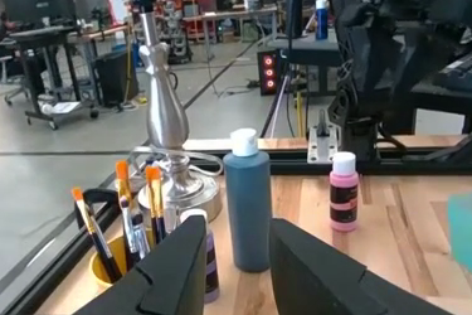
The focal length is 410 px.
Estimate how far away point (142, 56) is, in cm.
54.5
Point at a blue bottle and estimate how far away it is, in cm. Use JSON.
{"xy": [248, 182], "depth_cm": 42.2}
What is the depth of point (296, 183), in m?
0.657
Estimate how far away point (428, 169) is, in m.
0.631
